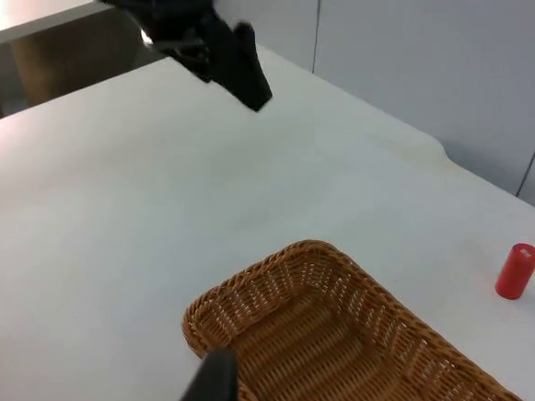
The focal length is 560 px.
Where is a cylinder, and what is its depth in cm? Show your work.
Pixel: (514, 271)
Edges: (504, 297), (530, 244)
Apparent size = sqrt((530 - 504)^2 + (297 - 244)^2) = 59 px
Actual size ≈ 6.7 cm
Distance = focal length * actual size / apparent size = 560 * 6.7 / 59 = 63.6 cm
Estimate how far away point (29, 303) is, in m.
0.619
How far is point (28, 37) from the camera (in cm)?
123.9
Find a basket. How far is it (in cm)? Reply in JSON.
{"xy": [314, 322], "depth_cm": 58.6}
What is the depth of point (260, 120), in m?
0.895
